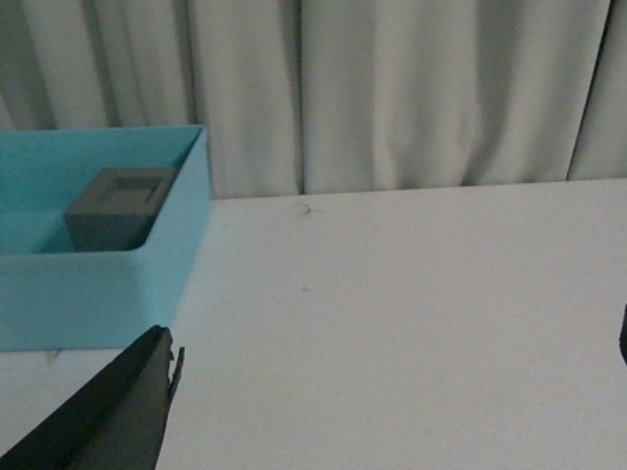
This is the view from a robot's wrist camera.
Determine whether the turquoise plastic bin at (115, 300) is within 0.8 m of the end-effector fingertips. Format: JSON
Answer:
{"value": true}
